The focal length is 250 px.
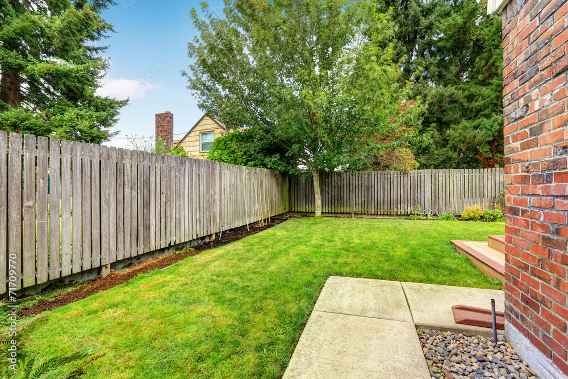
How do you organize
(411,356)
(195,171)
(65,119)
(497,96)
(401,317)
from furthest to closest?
(497,96) → (65,119) → (195,171) → (401,317) → (411,356)

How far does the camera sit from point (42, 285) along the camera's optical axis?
8.32 feet

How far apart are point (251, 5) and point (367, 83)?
4402mm

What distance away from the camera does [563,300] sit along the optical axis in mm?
1276

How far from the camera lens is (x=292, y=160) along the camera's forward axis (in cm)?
844

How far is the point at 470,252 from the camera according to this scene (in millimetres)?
3523

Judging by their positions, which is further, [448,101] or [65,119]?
[448,101]

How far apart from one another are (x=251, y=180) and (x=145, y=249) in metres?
3.59

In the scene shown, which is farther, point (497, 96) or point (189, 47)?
point (497, 96)

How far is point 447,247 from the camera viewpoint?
4344 mm

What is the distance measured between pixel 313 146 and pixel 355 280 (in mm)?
5529

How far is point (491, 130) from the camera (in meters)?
9.96

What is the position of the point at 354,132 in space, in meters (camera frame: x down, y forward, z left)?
(-1.65, 7.29, -2.03)

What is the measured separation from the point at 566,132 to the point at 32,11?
488 inches

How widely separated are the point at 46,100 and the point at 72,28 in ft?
7.97

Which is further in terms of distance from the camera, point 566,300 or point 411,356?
point 411,356

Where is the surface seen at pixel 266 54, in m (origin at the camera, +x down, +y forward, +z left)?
(-4.10, 7.67, 0.55)

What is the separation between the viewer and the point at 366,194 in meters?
9.23

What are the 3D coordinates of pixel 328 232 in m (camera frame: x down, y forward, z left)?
(1.00, 5.82, -1.03)

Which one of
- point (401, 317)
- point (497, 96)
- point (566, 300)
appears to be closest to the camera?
point (566, 300)

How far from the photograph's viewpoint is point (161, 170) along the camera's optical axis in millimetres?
3941

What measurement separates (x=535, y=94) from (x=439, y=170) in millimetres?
8061

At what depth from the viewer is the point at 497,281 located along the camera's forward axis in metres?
2.80
